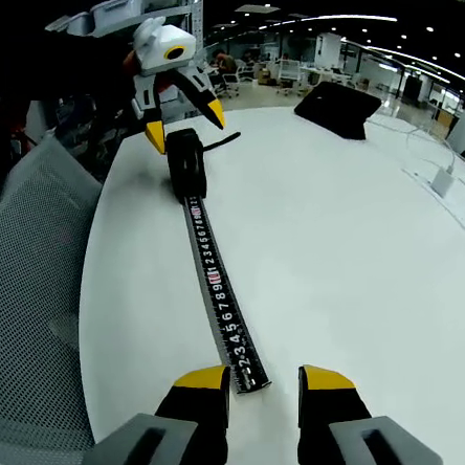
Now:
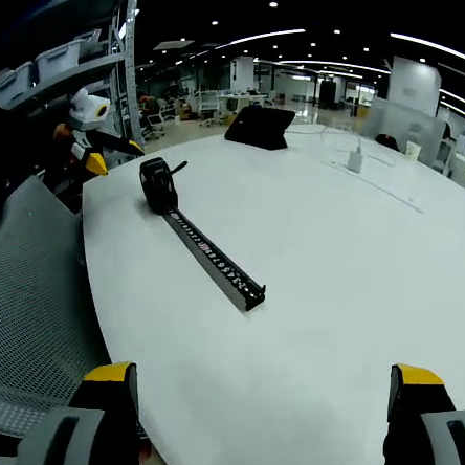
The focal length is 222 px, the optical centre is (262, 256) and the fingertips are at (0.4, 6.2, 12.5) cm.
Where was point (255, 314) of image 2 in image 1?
[250, 401]
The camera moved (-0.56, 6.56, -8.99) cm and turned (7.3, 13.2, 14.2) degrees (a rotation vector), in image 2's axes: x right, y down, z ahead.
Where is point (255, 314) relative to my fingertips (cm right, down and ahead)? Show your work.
In image 1: (250, 401)
Lens distortion: too large to triangulate
Estimated depth ≈ 21.9 cm
Right of the camera ≈ -0.8 cm
Down from the camera ≈ 5.9 cm
Offset = (right, down, depth) - fingertips = (-0.8, 5.9, 21.9) - (0.4, 6.2, 12.5) = (-1.2, -0.3, 9.4) cm
Between the fingers? no
